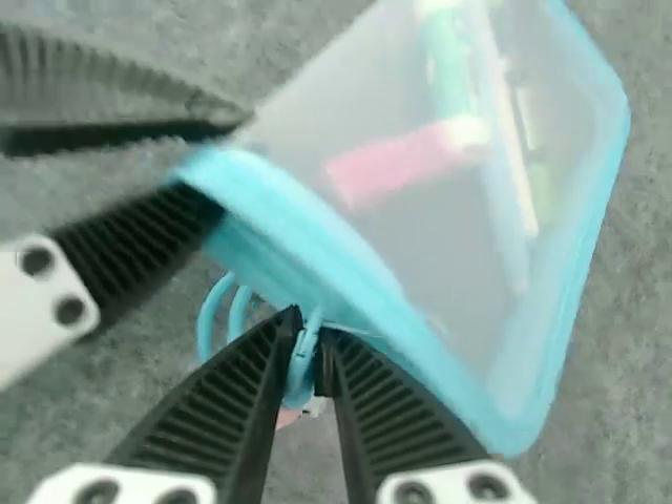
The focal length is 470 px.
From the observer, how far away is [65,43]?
0.12 m

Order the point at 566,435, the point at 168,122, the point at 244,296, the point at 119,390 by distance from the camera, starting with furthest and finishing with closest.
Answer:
the point at 566,435 > the point at 119,390 > the point at 244,296 > the point at 168,122

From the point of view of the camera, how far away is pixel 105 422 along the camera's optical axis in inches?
8.05

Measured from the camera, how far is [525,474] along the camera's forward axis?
0.24 m

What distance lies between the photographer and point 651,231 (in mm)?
260

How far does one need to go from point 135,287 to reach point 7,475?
149 millimetres

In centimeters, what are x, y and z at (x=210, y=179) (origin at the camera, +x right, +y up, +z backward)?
(-3.9, 2.1, -13.6)

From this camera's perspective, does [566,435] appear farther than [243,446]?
Yes

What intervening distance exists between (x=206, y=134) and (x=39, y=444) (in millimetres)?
155

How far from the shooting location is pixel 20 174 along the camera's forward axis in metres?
0.20

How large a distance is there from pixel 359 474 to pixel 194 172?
0.10m

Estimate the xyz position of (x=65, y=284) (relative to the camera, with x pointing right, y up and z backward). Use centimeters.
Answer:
(-5.7, -0.6, -9.7)

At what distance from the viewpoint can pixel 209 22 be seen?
0.726 ft

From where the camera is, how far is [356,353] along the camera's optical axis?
11.9cm

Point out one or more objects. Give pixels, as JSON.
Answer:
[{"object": "green pen", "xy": [448, 46]}]

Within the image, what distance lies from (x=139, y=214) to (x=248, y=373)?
0.168 feet

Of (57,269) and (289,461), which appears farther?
(289,461)

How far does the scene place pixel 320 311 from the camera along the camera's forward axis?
148 mm
